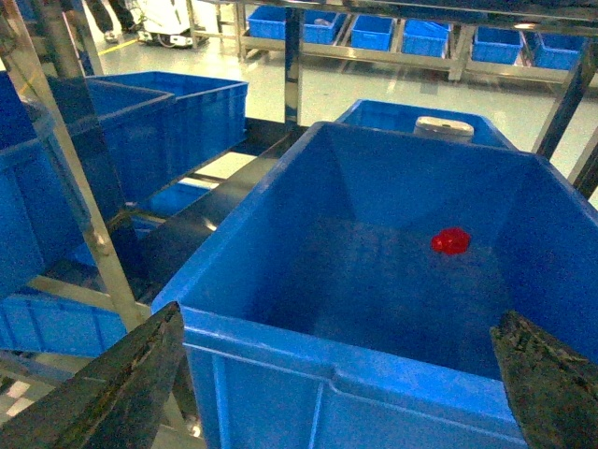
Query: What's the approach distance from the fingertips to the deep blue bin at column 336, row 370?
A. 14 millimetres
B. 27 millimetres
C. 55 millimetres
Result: C
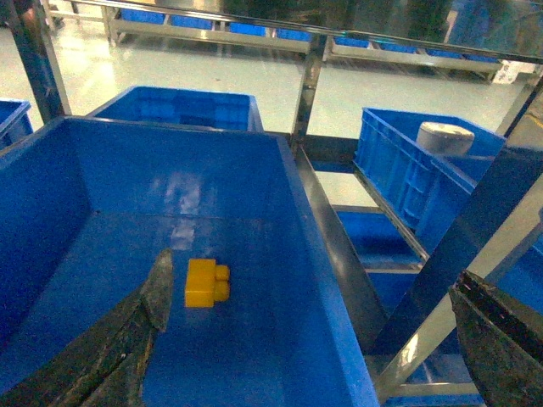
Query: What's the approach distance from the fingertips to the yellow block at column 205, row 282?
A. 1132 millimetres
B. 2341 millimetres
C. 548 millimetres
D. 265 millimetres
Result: D
